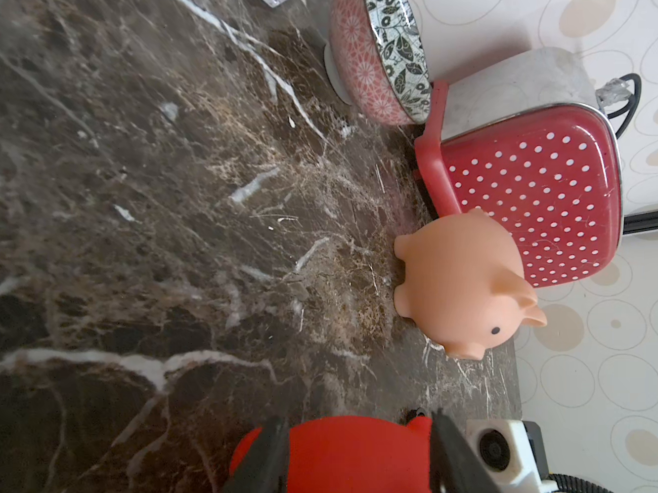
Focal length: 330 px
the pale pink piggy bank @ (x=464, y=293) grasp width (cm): 10.9
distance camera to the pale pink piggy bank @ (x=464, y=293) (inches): 10.2
